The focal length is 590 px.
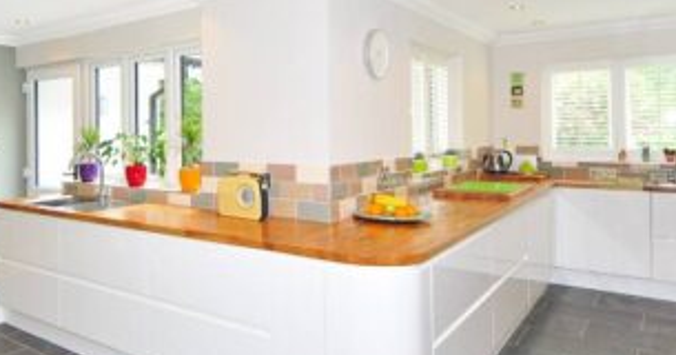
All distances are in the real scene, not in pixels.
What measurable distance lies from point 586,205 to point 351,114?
102 inches

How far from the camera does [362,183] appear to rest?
340 cm

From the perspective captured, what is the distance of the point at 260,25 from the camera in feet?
10.7

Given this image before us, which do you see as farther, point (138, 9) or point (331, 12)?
point (138, 9)

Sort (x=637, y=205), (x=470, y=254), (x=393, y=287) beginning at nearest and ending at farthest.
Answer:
(x=393, y=287), (x=470, y=254), (x=637, y=205)

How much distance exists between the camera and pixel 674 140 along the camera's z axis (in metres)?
5.36

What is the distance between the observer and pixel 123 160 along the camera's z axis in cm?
433

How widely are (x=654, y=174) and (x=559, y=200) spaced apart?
0.84 metres

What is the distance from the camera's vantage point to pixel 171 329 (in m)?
2.75

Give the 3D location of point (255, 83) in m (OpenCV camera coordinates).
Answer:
(-0.49, -0.54, 3.29)

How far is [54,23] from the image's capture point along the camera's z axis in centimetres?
437

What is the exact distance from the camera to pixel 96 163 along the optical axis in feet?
14.0

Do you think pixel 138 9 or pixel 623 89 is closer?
pixel 138 9

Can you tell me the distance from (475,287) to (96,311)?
1.97 m

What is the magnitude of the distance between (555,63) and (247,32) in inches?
131

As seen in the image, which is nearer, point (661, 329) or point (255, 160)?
point (255, 160)

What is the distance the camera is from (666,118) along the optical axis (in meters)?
5.37

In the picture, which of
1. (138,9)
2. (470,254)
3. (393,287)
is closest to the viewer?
(393,287)

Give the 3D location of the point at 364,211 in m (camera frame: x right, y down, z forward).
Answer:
(0.11, 0.18, 3.25)

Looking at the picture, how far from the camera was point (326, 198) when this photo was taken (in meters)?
3.08

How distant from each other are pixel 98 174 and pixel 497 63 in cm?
378

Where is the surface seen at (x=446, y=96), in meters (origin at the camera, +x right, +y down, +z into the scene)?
(0.84, -0.68, 5.10)

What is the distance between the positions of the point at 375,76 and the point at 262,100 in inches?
27.5
